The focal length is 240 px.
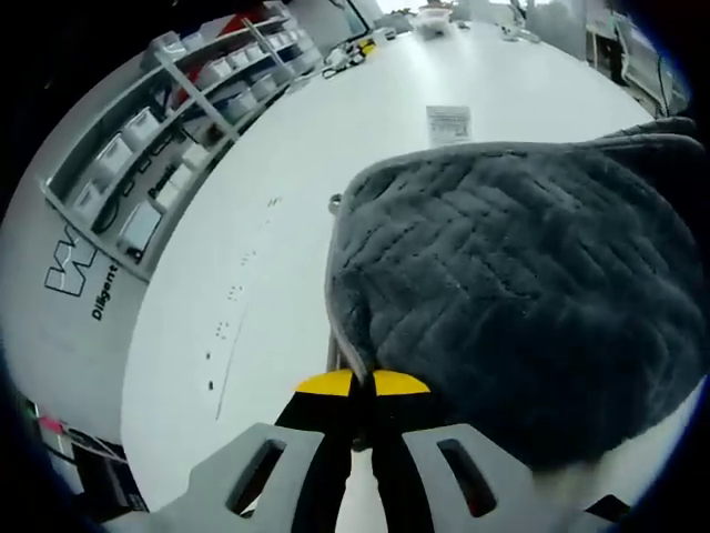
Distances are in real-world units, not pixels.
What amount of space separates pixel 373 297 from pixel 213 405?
7.79 inches

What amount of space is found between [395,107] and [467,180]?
0.239 meters

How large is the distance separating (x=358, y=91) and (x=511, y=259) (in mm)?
485

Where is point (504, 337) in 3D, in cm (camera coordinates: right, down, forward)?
(6.0, 3.0, 8.1)

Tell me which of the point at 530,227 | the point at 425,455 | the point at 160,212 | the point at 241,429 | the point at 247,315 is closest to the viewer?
the point at 425,455

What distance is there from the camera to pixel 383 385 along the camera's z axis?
3.12 inches

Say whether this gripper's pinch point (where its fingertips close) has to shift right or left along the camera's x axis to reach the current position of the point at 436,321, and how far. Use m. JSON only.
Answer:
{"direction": "right", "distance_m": 0.037}

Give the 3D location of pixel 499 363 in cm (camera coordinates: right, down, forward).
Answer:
(5.7, 4.0, 7.8)

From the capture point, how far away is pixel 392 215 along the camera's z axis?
0.454ft

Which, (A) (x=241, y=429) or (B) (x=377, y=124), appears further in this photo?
(B) (x=377, y=124)

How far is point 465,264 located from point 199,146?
8.436 feet

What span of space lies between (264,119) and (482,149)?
3.069 ft

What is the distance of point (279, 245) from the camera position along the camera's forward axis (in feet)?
0.757

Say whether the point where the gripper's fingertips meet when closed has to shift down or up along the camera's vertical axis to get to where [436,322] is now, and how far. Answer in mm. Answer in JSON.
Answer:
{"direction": "up", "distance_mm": 25}

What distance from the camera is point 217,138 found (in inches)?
82.44

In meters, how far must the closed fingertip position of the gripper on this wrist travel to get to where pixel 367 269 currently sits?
0.049

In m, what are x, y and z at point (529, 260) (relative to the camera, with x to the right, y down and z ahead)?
(0.081, -0.002, 0.090)

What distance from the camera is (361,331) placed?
110 millimetres

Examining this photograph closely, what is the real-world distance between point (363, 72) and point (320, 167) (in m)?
0.493

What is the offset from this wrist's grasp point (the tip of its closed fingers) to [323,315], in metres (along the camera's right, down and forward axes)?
(-0.023, -0.015, 0.038)

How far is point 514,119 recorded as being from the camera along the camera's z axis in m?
0.173

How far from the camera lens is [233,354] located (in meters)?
0.186

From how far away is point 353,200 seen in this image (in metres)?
0.163

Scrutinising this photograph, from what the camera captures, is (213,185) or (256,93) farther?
(256,93)

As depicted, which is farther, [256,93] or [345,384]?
[256,93]

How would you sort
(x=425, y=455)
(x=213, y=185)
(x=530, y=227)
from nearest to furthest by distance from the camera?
(x=425, y=455) < (x=530, y=227) < (x=213, y=185)

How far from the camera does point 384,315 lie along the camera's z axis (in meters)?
0.111
